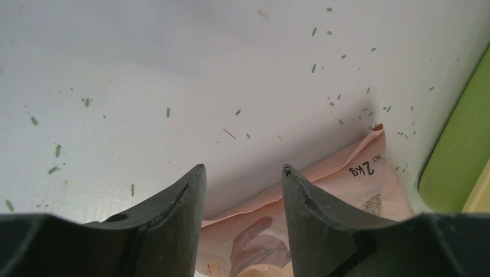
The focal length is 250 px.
viewer distance to the bag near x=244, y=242 (inches)	9
